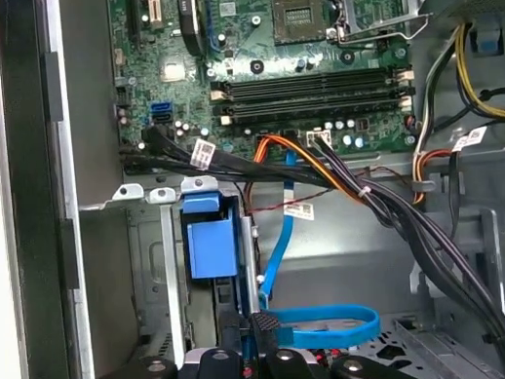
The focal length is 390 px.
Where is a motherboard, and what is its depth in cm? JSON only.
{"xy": [228, 55], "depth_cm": 32.2}
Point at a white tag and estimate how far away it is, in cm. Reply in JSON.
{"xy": [205, 148], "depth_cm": 24.9}
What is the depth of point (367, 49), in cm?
31.7
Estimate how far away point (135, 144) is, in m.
0.323
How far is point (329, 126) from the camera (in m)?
0.307
